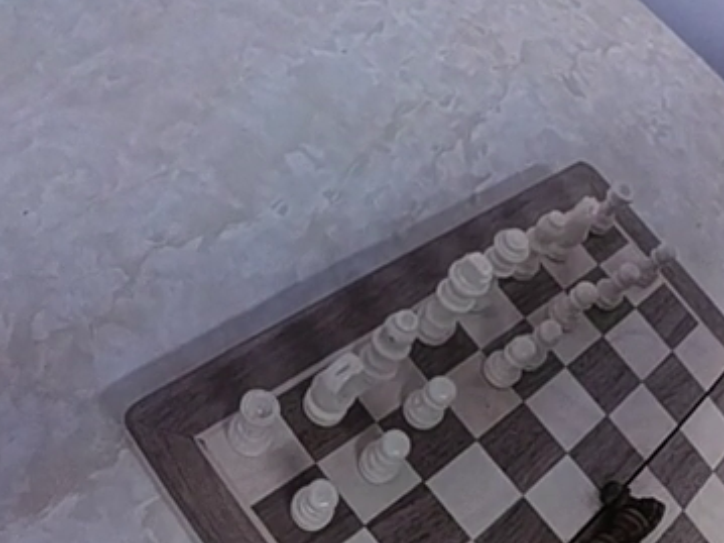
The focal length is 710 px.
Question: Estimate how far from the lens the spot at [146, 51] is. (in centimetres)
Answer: The depth is 37.8cm.

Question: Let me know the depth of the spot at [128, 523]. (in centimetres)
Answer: The spot at [128, 523] sits about 25.5cm away.

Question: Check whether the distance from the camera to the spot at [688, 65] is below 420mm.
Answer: no

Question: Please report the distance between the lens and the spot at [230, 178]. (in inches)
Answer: The camera is 13.8in from the spot at [230, 178].

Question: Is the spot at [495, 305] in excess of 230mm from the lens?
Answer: yes

